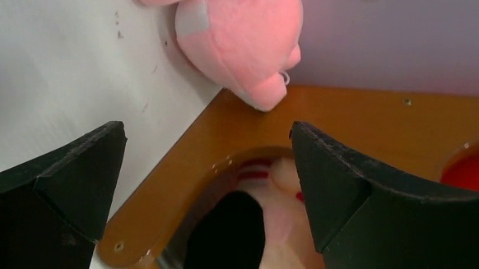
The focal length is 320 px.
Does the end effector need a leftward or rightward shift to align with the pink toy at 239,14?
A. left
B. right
B. right
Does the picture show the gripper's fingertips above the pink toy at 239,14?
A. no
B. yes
A. no
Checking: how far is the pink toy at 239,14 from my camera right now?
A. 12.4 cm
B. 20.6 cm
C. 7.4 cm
B. 20.6 cm
